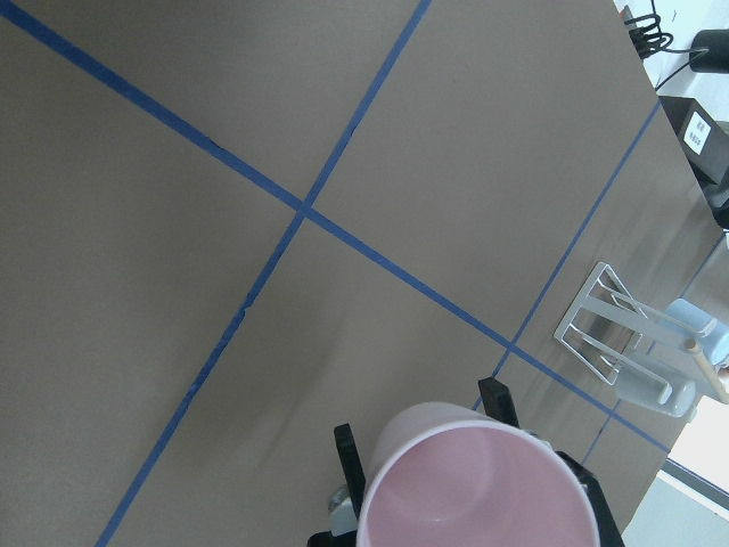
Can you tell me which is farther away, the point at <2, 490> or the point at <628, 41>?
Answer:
The point at <628, 41>
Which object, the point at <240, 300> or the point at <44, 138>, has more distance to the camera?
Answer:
The point at <240, 300>
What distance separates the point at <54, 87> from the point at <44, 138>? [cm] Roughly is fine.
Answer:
Approximately 3 cm
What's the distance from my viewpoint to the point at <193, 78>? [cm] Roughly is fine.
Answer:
Approximately 38 cm
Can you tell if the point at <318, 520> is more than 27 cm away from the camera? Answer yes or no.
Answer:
Yes
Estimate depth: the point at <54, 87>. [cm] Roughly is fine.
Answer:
Approximately 34 cm
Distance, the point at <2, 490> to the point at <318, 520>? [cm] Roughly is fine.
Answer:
Approximately 33 cm
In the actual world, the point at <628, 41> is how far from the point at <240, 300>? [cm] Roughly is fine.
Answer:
Approximately 57 cm
